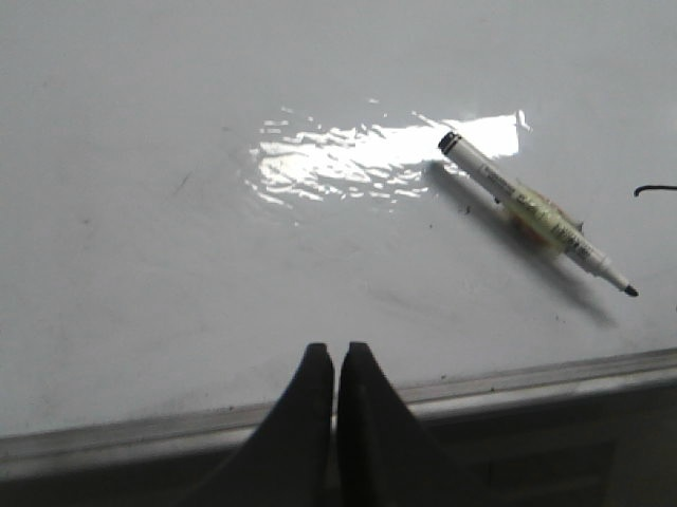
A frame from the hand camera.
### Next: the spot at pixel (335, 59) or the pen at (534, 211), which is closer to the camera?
The pen at (534, 211).

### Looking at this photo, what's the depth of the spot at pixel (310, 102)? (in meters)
Approx. 0.323 meters.

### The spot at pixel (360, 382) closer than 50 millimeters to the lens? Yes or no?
No.

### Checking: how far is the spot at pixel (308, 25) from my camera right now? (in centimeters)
Approx. 34.4 centimeters.

